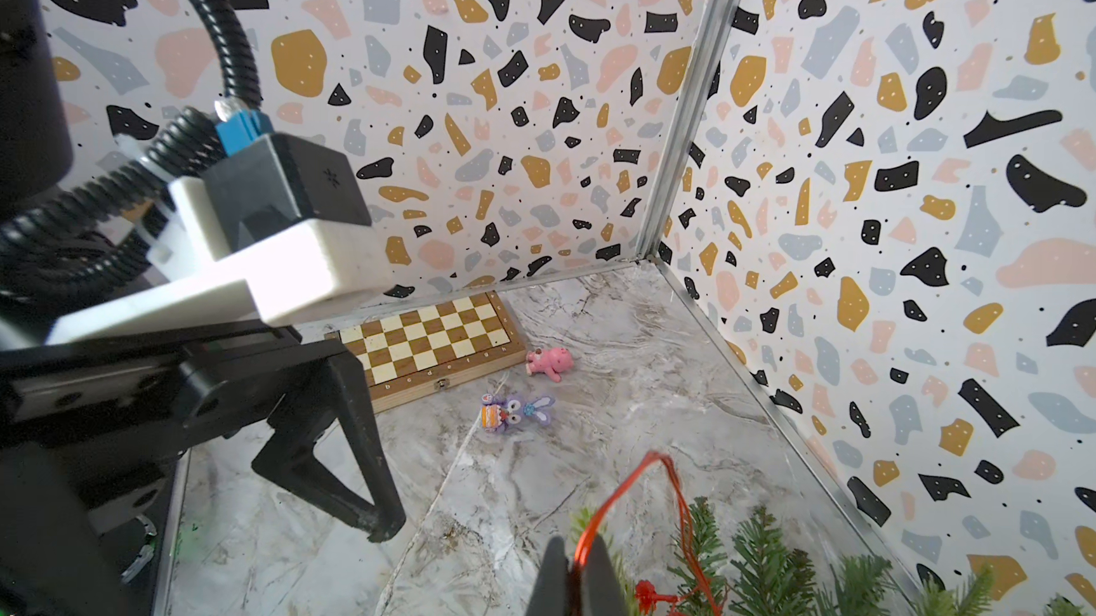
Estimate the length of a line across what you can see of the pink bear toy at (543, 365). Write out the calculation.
True span ≈ 6.6 cm
Opposite edges: (526, 365), (573, 365)
Span in the image = 573 − 526 = 47 px
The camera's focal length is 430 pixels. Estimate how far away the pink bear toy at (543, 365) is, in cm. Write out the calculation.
Distance from the camera = focal length × true span / span in the image = 430 × 6.6 / 47 = 60.4 cm
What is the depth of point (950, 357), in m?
0.449
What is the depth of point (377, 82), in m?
0.520
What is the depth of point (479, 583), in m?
0.432
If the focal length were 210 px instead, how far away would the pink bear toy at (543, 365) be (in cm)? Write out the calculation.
Distance from the camera = focal length × true span / span in the image = 210 × 6.6 / 47 = 29.5 cm
